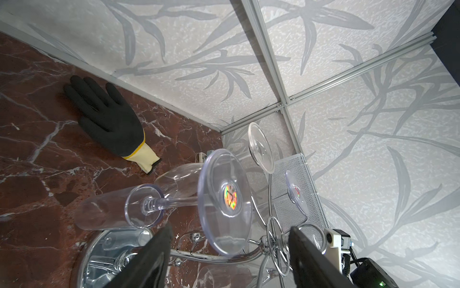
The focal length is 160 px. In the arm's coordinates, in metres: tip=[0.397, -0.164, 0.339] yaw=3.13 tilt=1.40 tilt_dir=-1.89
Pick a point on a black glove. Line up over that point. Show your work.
Black glove: at (111, 123)
Where the gripper would land: (15, 279)
Offset right in the image ≈ -0.021 m (measured parallel to the ground, though from here the point appears right of the landing spot)
Offset up in the image ≈ 0.251 m
Image right, in the arm's axes = (cos(yaw), sin(yaw)) = (cos(3.13), sin(3.13)) = (-1.000, 0.012)
Image up, in the arm's axes = (-sin(yaw), cos(yaw)) = (-0.012, -1.000)
Move = offset right × image right + offset up × image up = -0.021 × (-1.000, 0.012) + 0.251 × (-0.012, -1.000) = (0.018, -0.251) m
Goal = tip + move = (0.397, -0.164) + (0.018, -0.251) = (0.415, -0.415) m
Length of the move = √(0.018² + (-0.251)²) = 0.252 m
Lined up already (within 0.02 m)? 0.252 ≥ 0.02, so no
